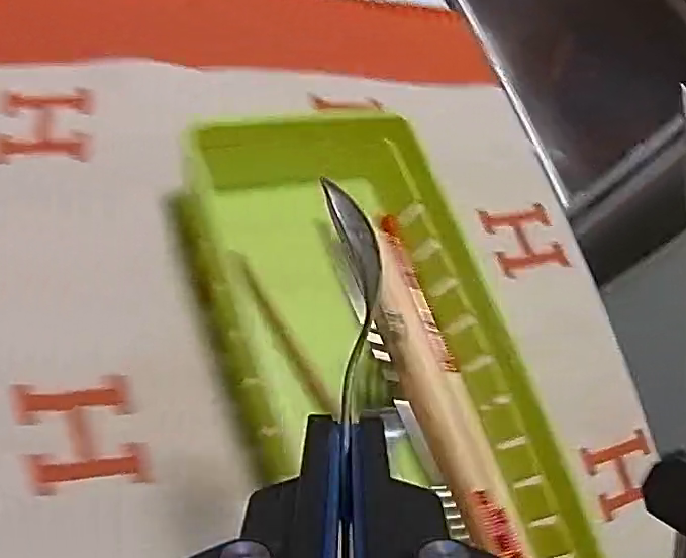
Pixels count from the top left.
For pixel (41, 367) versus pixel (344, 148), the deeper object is pixel (344, 148).
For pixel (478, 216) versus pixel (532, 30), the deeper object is pixel (532, 30).
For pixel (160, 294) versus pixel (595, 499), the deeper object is pixel (595, 499).
